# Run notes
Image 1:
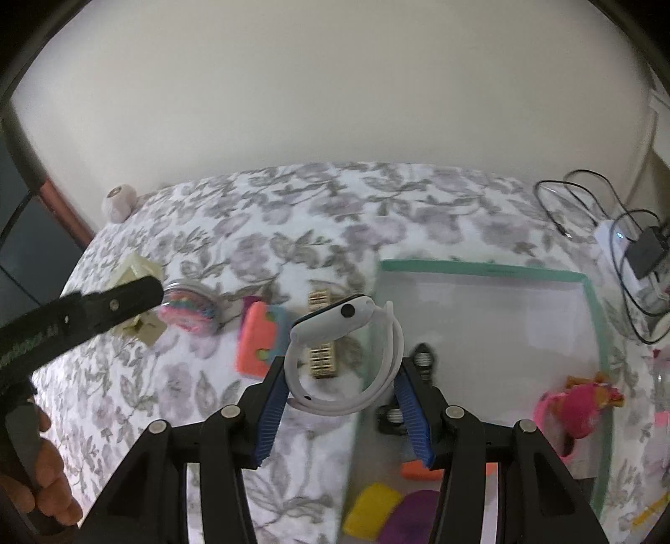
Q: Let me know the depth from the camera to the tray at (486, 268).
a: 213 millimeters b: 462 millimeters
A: a
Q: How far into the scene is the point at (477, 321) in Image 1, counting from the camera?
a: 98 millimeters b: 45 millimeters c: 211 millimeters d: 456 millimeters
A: c
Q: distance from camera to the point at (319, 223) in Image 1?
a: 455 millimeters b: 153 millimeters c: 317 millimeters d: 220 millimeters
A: c
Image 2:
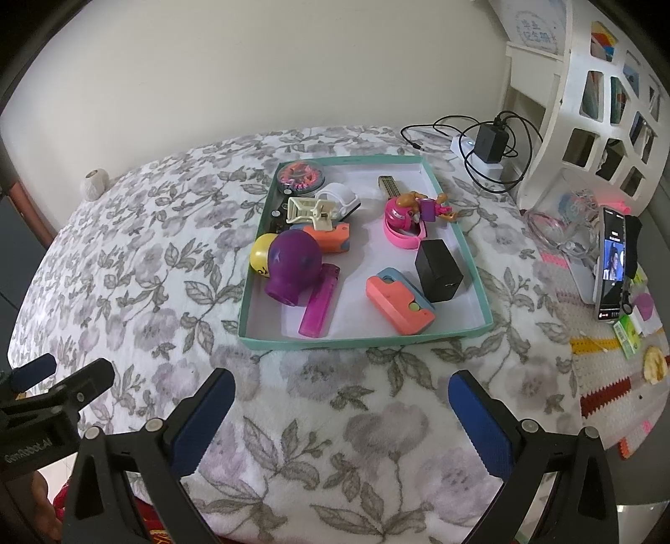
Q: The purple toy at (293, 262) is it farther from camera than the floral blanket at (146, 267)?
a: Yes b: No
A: b
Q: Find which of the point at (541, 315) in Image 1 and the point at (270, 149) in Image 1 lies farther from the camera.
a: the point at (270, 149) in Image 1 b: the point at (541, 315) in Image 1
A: a
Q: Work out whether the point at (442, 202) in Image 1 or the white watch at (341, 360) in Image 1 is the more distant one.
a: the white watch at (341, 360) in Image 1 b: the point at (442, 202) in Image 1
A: b
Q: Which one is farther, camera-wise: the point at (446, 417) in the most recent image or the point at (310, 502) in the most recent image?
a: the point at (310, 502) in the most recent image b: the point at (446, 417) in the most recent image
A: b
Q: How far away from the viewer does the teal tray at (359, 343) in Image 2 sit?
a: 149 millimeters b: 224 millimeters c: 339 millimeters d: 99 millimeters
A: b
